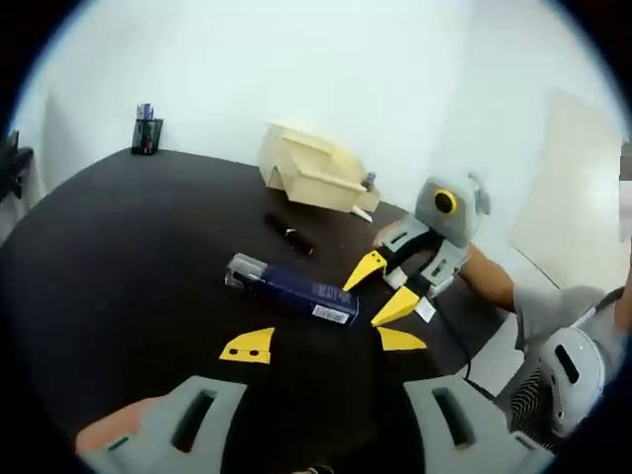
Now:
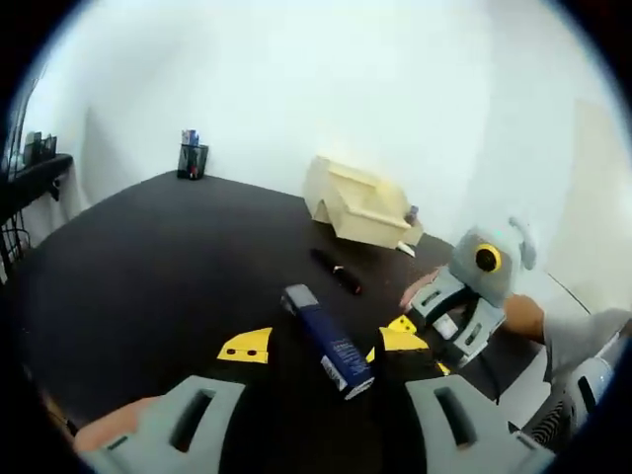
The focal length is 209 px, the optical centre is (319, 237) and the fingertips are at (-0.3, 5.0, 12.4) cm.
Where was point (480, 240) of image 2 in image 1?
[437, 187]
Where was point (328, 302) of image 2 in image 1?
[282, 265]
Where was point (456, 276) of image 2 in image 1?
[420, 219]
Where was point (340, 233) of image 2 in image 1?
[292, 197]
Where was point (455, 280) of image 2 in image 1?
[420, 224]
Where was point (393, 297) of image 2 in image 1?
[351, 261]
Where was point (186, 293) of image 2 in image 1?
[140, 267]
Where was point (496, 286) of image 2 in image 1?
[455, 226]
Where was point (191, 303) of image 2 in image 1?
[146, 276]
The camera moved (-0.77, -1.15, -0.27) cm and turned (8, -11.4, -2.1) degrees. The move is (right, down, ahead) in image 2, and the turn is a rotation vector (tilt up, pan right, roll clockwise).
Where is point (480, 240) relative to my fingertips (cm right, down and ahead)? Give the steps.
In image 1: (437, 187)
Lens distortion: too large to triangulate
Estimated depth ≈ 13.7 cm
Right of the camera ≈ 13.5 cm
Down from the camera ≈ 0.3 cm
Offset = (right, down, depth) - fingertips = (13.5, 0.3, 13.7) - (-0.3, 5.0, 12.4) = (13.8, -4.7, 1.3) cm
Would closing now pinch that exact spot? no
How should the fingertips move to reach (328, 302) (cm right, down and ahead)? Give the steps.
In image 1: (282, 265)
Lens distortion: small
Corrected for the turn = (282, 265) rotated by (-8, 11.4, 2.1) degrees = (322, 294)
Parallax in y = 294 - 302 = -8 px, too small to triangulate
Estimated depth ≈ 23.9 cm
Right of the camera ≈ 1.0 cm
Down from the camera ≈ 7.8 cm
Offset = (right, down, depth) - fingertips = (1.0, 7.8, 23.9) - (-0.3, 5.0, 12.4) = (1.3, 2.8, 11.5) cm
Would closing now pinch that exact spot? no
